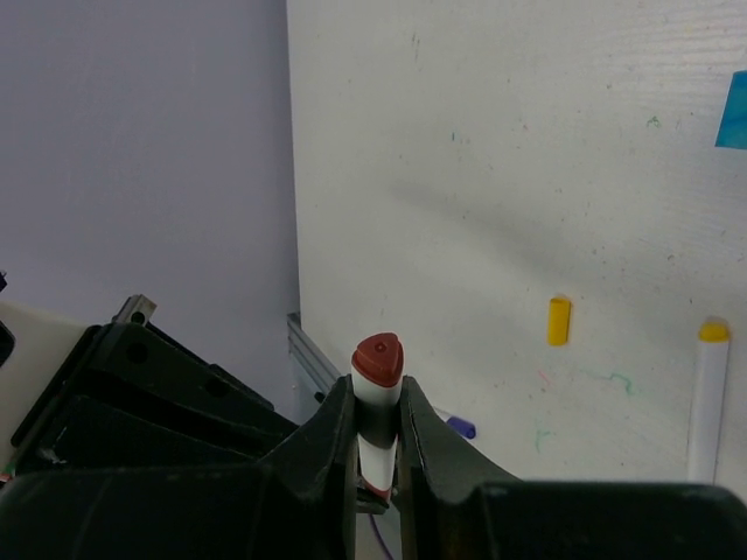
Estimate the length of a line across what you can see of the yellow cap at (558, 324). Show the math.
True size ≈ 3.3 cm
Edge pixels: (556, 346), (561, 298)
Size in the image = √((561 - 556)² + (346 - 298)²) = 48 px
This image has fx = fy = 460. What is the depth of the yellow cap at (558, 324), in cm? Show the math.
Depth = focal length × true size / size in the image = 460 × 3.3 / 48 = 31.6 cm
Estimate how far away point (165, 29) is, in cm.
55.8
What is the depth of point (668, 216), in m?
0.234
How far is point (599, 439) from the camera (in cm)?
29.7
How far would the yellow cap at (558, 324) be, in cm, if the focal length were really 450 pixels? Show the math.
Depth = focal length × true size / size in the image = 450 × 3.3 / 48 = 30.9 cm
